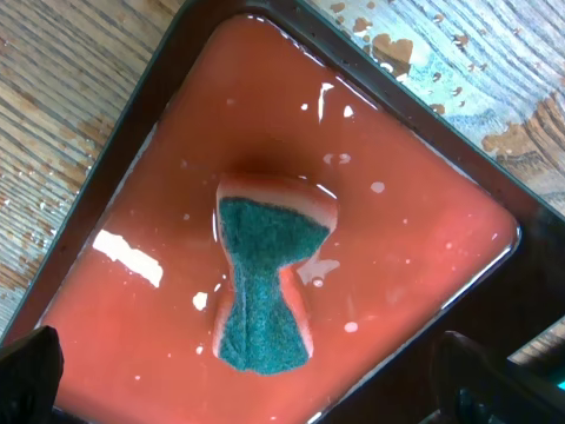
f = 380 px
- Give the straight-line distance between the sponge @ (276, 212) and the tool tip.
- Around 6.8 cm to the sponge @ (276, 212).
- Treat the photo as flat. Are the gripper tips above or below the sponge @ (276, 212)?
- In the photo, the gripper tips are below the sponge @ (276, 212).
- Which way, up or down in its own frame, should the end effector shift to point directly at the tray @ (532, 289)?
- Shift down.
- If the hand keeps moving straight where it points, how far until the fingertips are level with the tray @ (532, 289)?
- 6.5 cm in the pointing direction.
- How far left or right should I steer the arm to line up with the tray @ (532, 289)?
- From here, 12.7 cm right.
